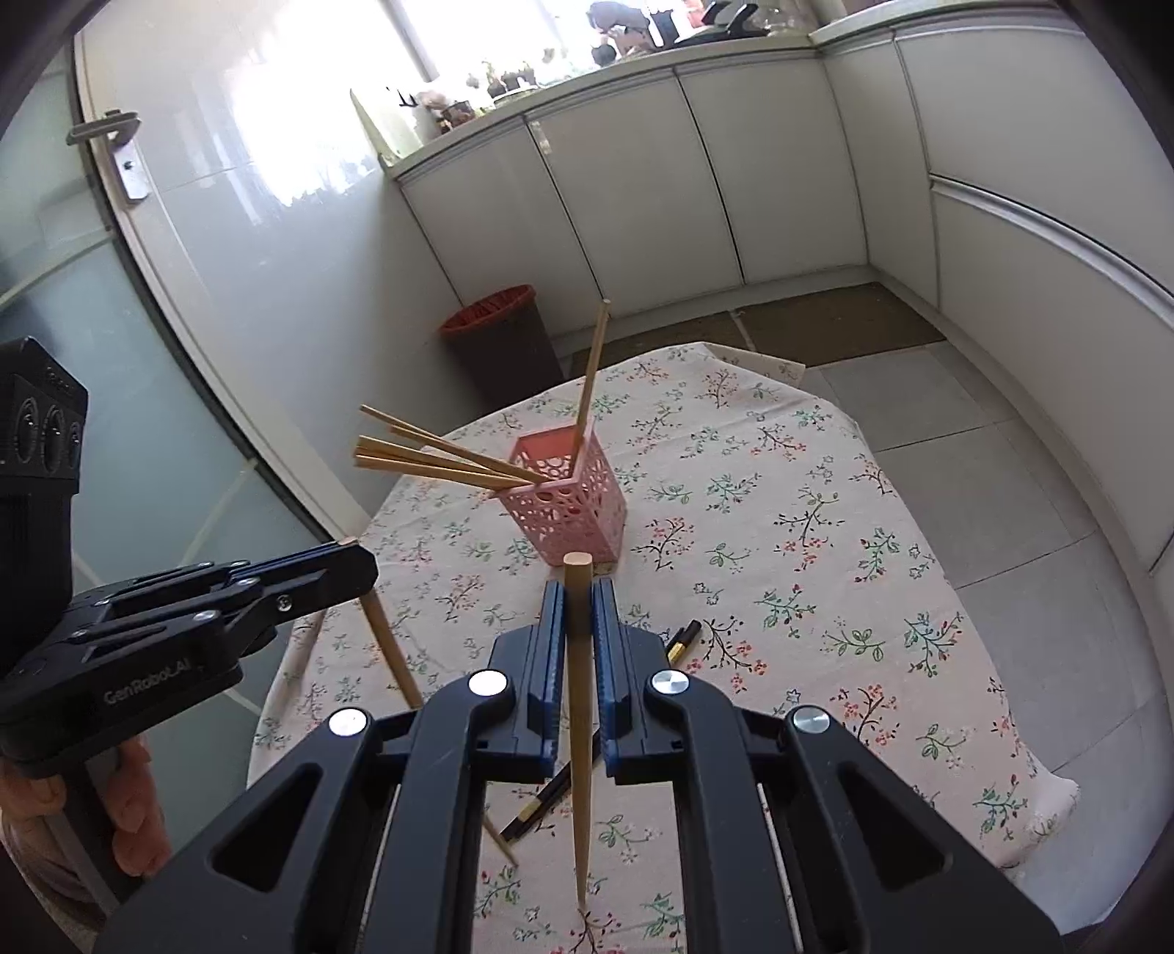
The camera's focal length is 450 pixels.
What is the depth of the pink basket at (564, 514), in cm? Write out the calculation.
Actual size: about 9.1 cm
Opposite edges: (517, 522), (614, 477)
Size in the image = sqrt((614 - 517)^2 + (522 - 477)^2) = 107 px
Distance from the camera = focal length * actual size / size in the image = 450 * 9.1 / 107 = 38.3 cm
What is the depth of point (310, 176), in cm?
68.2
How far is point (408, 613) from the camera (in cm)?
42.9
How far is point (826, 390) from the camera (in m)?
0.83
